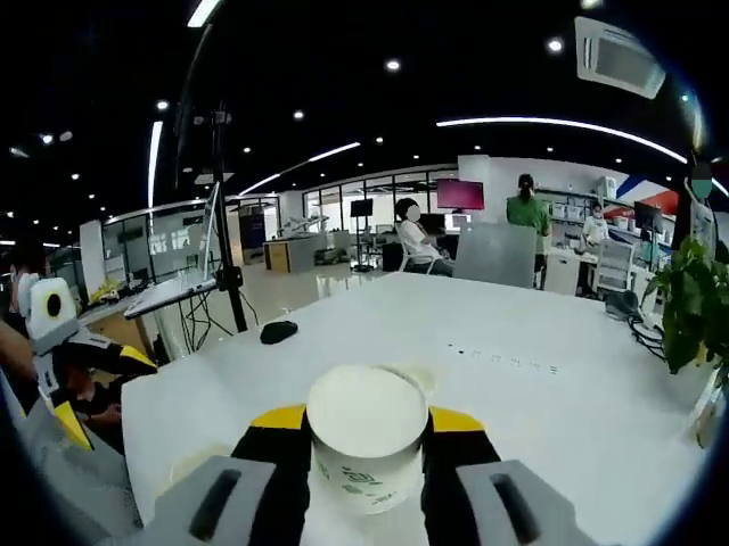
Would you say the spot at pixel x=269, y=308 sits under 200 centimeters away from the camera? no
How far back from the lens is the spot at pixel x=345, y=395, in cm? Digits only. 9.5
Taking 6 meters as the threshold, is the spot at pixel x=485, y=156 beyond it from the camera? no
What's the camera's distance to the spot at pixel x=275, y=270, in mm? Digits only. 5273
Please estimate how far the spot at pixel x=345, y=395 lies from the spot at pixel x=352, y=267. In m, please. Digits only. 5.047
